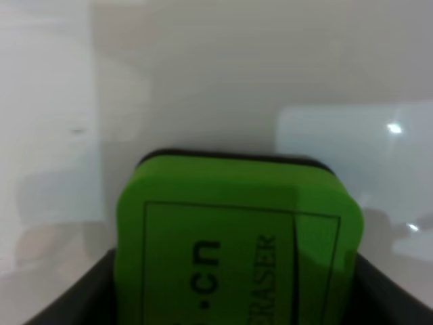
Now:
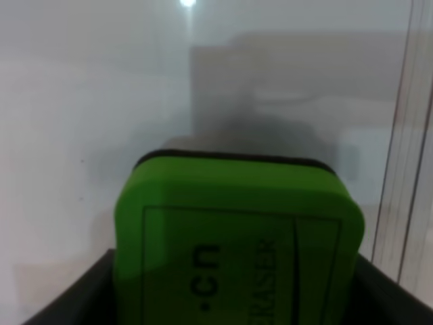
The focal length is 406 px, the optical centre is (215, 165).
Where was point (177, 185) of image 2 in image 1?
moved
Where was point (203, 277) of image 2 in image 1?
moved
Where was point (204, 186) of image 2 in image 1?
moved
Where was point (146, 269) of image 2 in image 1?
moved
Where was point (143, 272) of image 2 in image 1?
moved
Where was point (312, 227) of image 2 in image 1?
moved
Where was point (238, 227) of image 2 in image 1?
moved
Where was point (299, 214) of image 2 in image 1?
moved
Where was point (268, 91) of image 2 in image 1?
out of view
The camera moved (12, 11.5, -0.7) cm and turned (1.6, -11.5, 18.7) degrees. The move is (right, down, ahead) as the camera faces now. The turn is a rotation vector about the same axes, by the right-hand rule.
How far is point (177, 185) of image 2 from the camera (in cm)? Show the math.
Match in image 1: it moved, so can't triangulate
Estimated depth: about 9.2 cm
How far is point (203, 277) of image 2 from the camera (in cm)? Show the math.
Match in image 1: it moved, so can't triangulate
Estimated depth: about 9.9 cm
